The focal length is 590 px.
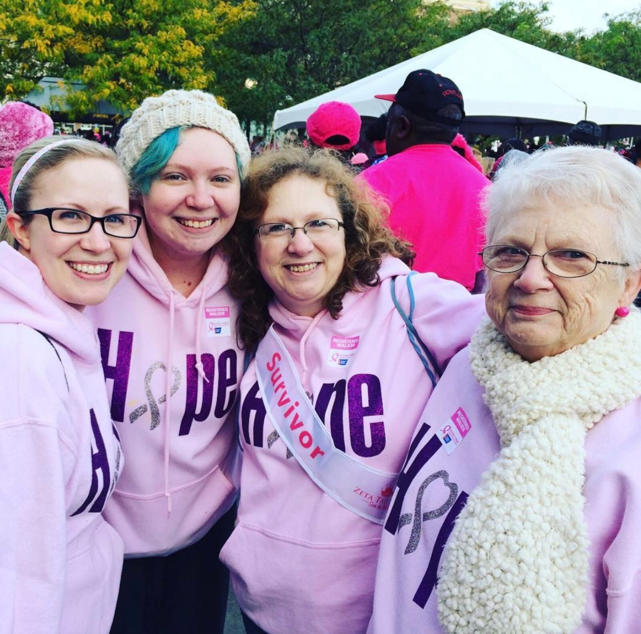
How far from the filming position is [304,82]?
620 inches

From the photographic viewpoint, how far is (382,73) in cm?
835

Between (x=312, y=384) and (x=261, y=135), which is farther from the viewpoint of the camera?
(x=261, y=135)

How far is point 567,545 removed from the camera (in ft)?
3.91

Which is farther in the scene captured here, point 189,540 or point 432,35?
point 432,35

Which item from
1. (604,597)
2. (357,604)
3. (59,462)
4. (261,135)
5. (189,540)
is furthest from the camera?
(261,135)

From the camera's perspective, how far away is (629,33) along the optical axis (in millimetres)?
24297

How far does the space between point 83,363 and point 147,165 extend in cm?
72

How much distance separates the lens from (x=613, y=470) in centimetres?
116

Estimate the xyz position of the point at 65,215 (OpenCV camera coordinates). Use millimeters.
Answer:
(-724, -288, 1671)

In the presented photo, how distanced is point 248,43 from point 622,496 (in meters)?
18.1

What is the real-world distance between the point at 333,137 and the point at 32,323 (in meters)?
3.55

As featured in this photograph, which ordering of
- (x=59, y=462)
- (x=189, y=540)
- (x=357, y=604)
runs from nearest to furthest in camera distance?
(x=59, y=462)
(x=357, y=604)
(x=189, y=540)

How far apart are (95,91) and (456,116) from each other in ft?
43.8

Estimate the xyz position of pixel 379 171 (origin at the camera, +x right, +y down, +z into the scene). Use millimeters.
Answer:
(315, -782, 3162)

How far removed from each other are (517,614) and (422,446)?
0.51 m

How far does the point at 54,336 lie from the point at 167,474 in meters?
0.74

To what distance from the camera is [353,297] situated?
2.05m

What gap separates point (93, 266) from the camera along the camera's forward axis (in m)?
1.73

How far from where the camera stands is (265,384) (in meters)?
2.04

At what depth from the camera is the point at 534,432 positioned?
126 cm

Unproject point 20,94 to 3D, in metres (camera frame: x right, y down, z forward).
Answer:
(-7.53, -5.59, 14.79)

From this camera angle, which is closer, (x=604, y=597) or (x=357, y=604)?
(x=604, y=597)
